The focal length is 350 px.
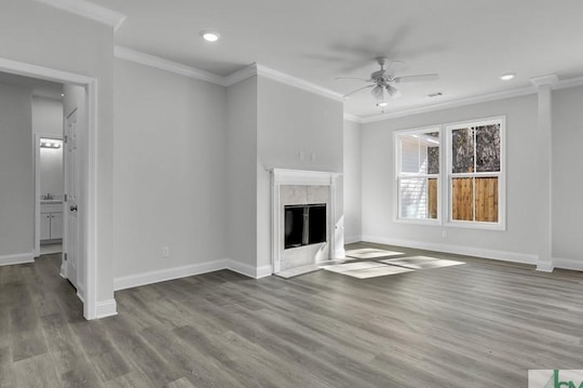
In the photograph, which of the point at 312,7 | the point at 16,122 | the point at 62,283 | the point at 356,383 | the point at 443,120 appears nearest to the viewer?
the point at 356,383

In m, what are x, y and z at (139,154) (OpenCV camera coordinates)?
(-1.83, -0.48, 4.17)

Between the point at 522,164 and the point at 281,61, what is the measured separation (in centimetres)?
421

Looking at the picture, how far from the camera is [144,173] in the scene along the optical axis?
4.21 m

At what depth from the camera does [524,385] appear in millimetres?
2087

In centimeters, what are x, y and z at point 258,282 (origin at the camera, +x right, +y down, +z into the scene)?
(-41, 110, 434)

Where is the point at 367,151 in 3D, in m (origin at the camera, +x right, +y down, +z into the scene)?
(1.68, -0.93, 7.58)

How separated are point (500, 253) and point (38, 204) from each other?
7811mm

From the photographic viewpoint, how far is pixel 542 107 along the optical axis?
5.13 metres

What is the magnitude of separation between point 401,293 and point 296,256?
5.60 ft

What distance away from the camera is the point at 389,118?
283 inches

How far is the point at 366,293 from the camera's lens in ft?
12.8

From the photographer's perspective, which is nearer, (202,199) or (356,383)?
(356,383)

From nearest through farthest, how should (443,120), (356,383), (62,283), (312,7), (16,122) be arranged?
(356,383)
(312,7)
(62,283)
(16,122)
(443,120)

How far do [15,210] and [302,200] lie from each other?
4.47 meters

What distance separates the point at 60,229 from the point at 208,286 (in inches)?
190

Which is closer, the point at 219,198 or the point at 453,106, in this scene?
the point at 219,198

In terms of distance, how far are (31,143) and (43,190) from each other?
218 centimetres

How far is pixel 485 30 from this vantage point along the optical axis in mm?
3504

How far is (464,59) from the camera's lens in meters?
4.29

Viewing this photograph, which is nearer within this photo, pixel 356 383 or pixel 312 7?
pixel 356 383

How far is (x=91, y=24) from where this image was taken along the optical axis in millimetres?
3074

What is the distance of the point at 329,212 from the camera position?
5680 millimetres
